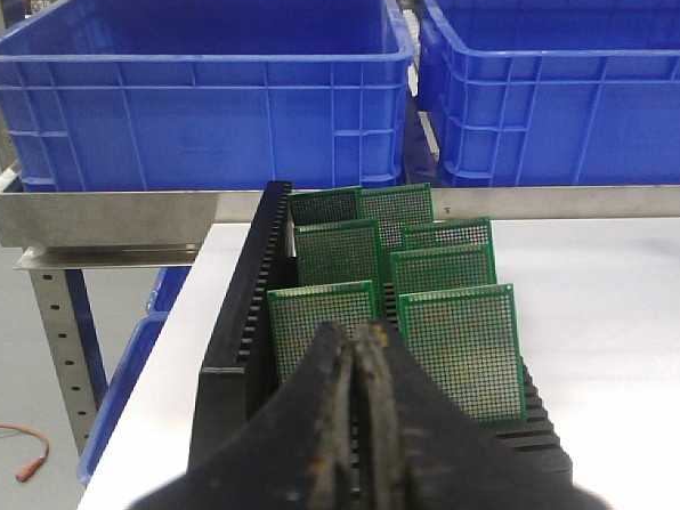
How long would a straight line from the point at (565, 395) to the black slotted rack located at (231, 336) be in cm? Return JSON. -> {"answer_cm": 23.0}
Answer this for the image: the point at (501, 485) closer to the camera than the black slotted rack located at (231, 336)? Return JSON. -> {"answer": true}
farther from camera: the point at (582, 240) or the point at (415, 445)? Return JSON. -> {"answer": "point at (582, 240)"}
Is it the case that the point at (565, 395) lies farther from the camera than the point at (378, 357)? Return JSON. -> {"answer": true}
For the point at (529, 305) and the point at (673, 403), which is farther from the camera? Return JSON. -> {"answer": "point at (529, 305)"}
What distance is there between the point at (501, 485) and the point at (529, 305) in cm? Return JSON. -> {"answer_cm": 43.1}
